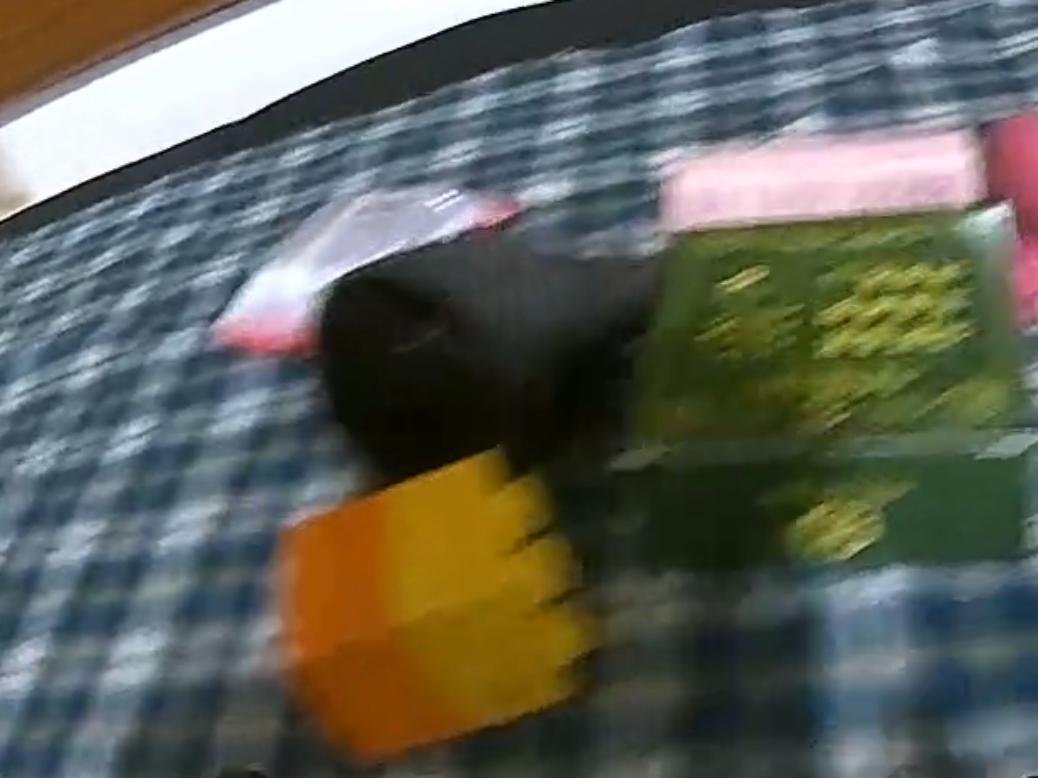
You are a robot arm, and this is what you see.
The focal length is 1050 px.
**Question:** How wide does the orange block at 438,605 measure? Use a full sentence.
**Answer:** The orange block at 438,605 has a width of 4.8 centimetres.

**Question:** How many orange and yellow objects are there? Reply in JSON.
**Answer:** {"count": 1}

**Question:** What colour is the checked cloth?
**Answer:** Blue and white

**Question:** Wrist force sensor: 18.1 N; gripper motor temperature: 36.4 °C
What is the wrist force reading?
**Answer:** The wrist force sensor reads 18.1 N.

**Question:** checking depth order, the pink box at 822,176 or the green box at 838,382 nearer the camera? Use a full sentence.
**Answer:** Of the pink box at 822,176 and the green box at 838,382, nearest the camera position is the green box.

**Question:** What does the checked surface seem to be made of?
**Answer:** It seems to be made of woven fabric.

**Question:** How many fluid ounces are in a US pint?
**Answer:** There are 16 US fluid ounces in a US pint.

